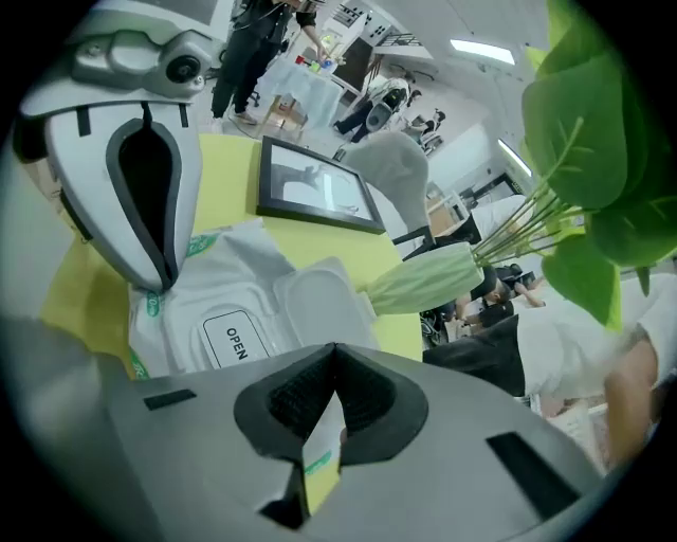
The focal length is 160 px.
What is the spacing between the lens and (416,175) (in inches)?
24.99

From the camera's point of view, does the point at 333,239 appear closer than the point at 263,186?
No

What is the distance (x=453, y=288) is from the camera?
116 millimetres

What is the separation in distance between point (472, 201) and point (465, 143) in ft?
7.079

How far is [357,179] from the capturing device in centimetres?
30.7

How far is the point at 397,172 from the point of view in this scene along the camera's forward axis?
648 millimetres

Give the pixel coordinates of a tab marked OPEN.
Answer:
(231, 339)

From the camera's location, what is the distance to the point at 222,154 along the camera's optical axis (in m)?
0.160

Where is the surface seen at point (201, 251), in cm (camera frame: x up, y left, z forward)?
(1.0, 9.5, 8.9)

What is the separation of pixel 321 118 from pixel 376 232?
4.748 feet

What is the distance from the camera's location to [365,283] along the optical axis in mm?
211

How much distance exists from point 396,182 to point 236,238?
0.772m

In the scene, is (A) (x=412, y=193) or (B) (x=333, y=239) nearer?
(B) (x=333, y=239)

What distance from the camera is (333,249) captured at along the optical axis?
0.202m

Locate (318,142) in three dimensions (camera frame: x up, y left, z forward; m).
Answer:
(1.607, 0.264, 1.757)

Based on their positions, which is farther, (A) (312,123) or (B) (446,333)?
(B) (446,333)

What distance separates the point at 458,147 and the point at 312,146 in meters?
3.732

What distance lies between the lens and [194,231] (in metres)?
0.117
